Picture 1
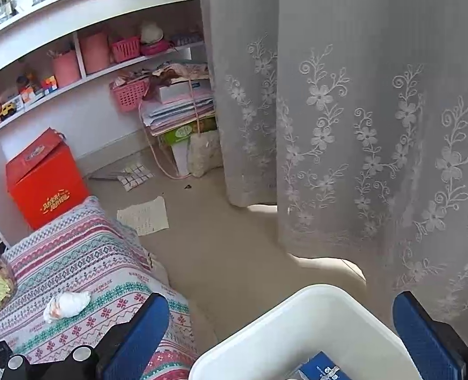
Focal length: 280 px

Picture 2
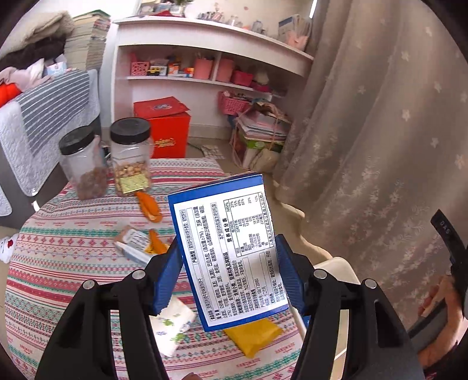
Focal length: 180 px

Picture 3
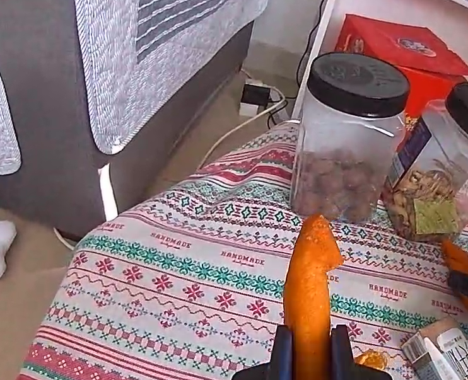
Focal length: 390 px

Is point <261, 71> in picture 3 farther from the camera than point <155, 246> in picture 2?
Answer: Yes.
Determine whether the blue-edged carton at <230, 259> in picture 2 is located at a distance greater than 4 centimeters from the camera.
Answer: Yes.
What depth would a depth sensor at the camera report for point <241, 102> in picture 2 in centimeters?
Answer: 102.0 centimeters.
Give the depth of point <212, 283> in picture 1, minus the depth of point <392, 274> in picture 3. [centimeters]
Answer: 30.4 centimeters.
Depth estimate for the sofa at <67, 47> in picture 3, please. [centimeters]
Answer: 37.3 centimeters.
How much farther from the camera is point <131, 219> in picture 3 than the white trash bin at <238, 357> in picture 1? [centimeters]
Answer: 7.8 centimeters.
